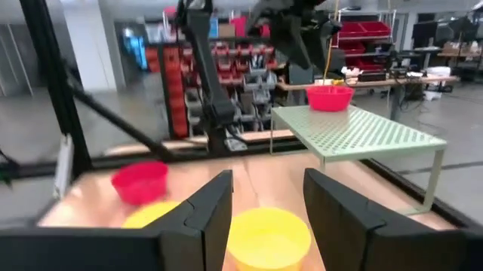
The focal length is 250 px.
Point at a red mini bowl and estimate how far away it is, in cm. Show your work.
Position in the image: (328, 96)
Edges: (308, 98), (351, 98)
Apparent size = 351 − 308 = 43 px
Actual size ≈ 10.3 cm
Distance = focal length × actual size ÷ apparent size = 250 × 10.3 ÷ 43 = 59.9 cm
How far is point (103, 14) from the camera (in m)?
4.213
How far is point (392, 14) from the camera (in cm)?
444.4
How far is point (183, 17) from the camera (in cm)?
61.5
